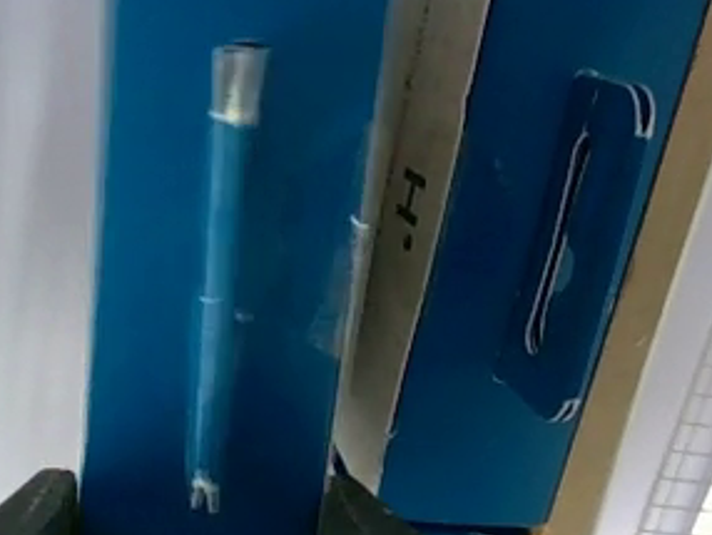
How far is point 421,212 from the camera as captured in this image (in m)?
0.170

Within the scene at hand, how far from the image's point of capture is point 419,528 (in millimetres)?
181

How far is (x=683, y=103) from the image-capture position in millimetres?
165

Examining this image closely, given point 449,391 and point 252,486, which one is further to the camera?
point 449,391

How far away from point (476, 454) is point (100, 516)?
2.91 inches

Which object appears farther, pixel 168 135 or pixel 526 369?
pixel 526 369

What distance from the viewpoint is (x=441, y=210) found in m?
0.163

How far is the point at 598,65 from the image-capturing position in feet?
0.524

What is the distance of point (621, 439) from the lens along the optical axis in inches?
7.22

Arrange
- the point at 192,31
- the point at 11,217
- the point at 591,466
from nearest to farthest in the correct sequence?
the point at 192,31 < the point at 591,466 < the point at 11,217

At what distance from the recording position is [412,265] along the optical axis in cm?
17.1

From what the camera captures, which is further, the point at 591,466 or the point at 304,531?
the point at 591,466

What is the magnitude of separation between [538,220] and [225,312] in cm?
6.1

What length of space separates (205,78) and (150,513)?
58mm

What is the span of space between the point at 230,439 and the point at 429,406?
0.171 ft

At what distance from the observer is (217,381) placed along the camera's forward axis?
12.6cm

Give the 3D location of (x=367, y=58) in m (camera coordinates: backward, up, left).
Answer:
(-0.122, 0.025, -0.001)

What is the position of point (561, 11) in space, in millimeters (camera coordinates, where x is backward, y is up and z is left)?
(-156, 38, -30)

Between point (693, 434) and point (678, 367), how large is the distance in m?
0.030

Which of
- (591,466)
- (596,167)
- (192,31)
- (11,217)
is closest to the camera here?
(192,31)

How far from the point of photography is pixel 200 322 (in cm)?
12.4

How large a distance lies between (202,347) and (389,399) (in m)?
0.057

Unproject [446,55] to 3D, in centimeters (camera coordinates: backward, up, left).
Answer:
(-16.7, 3.4, -1.4)
